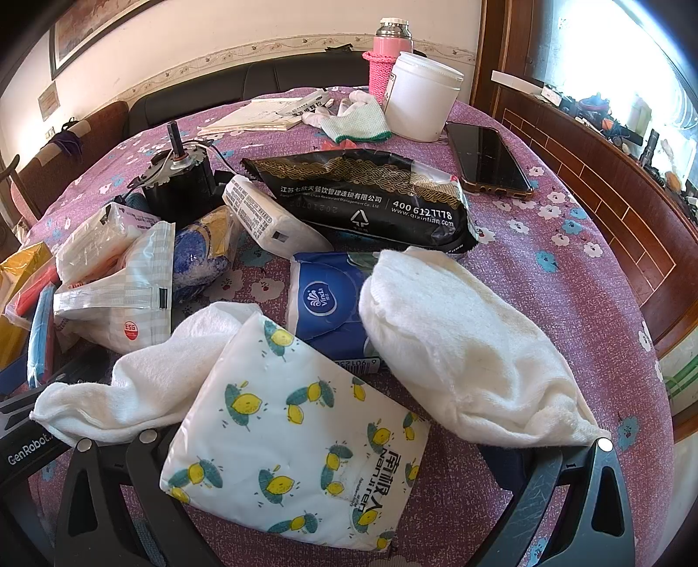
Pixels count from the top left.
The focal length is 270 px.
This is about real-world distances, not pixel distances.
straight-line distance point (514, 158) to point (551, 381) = 0.268 metres
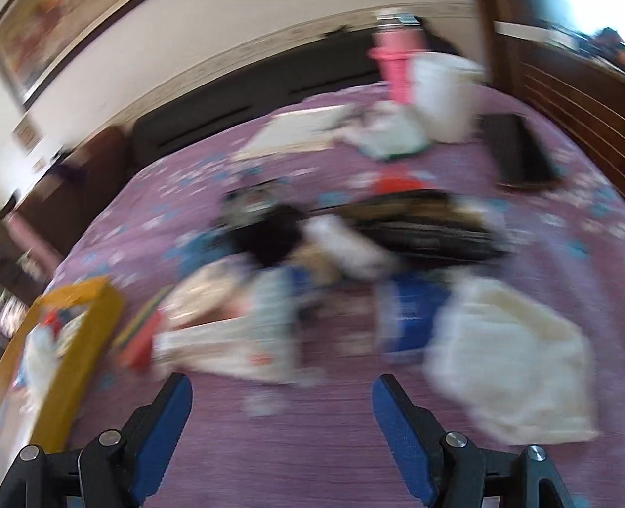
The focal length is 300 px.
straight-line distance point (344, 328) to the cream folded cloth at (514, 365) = 0.117 metres
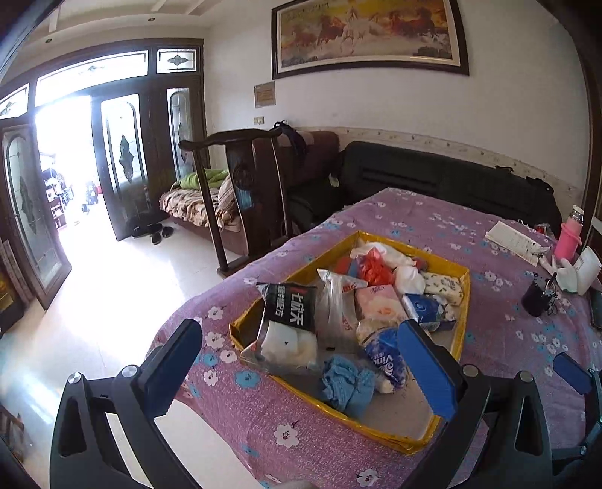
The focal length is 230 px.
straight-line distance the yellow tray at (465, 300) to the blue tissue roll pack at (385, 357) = 0.170 metres
